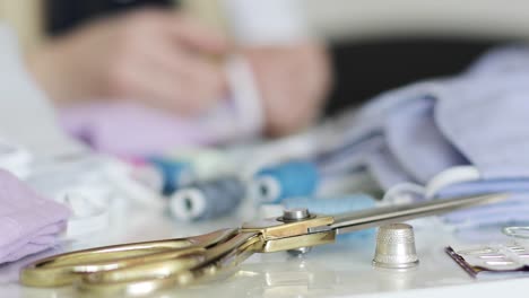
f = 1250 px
Operator: Does a 0.008 meters opening suffice to grasp the silver thimble at [396, 246] across its width?
Robot: no
Operator: Does a 0.01 meters opening suffice to grasp the light blue thread spool at [335, 208] across its width?
Robot: no
Operator: what is distance of the light blue thread spool at [335, 208] to the camera
Answer in m. Roughly is fine.
Robot: about 0.69 meters
Operator: Length of the scissors handle at [118, 259] (longest side) in m? Roughly is fine.
Robot: about 0.10 meters
Operator: Estimate the camera's range to the scissors handle at [118, 259]. Answer in m. Roughly is fine.
Robot: about 0.57 meters
Operator: What would the scissors blade at [408, 211] measure tip to tip in m? Roughly is fine.
Robot: about 0.10 meters
Operator: Give the depth of the silver thimble at [396, 246] relative to the camera. Answer in m. Roughly is fine.
Robot: about 0.61 meters
